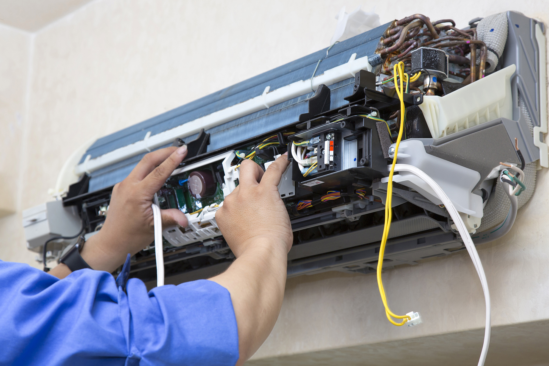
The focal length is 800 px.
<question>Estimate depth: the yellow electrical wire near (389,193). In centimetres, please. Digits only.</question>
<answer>90.1</answer>
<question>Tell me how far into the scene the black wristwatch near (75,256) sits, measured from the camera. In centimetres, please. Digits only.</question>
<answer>123.4</answer>
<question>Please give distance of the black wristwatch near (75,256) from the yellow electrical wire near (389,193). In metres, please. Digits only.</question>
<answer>0.560</answer>
